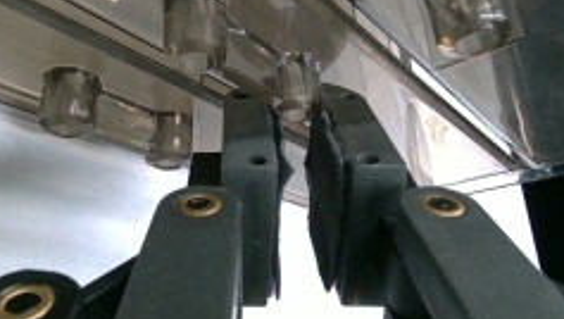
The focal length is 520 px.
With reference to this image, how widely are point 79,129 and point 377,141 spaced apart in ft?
0.163

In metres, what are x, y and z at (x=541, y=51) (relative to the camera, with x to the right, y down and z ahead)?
(0.042, -0.018, 0.086)

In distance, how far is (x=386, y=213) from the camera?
0.080m

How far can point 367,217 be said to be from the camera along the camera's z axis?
8.0 centimetres

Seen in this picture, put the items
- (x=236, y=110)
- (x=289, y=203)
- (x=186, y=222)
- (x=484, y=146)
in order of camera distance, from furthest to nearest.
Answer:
1. (x=289, y=203)
2. (x=484, y=146)
3. (x=236, y=110)
4. (x=186, y=222)

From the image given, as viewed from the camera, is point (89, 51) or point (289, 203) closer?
point (89, 51)

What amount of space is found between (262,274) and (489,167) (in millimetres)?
96

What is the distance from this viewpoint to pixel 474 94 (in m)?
0.098

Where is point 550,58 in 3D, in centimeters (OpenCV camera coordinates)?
(4.5, -1.7, 8.8)

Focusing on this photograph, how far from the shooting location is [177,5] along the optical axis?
0.067 metres

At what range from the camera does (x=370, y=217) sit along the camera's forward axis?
0.080 meters

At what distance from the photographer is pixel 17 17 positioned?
0.227 ft

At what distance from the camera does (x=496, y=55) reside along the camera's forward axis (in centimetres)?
8.6

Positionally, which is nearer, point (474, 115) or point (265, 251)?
point (265, 251)

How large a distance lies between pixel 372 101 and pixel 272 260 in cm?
3.8

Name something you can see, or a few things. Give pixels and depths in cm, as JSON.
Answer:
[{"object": "little knob", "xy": [296, 82], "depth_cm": 8.2}]

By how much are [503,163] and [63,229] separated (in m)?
0.114

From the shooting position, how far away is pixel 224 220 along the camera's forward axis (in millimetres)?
68
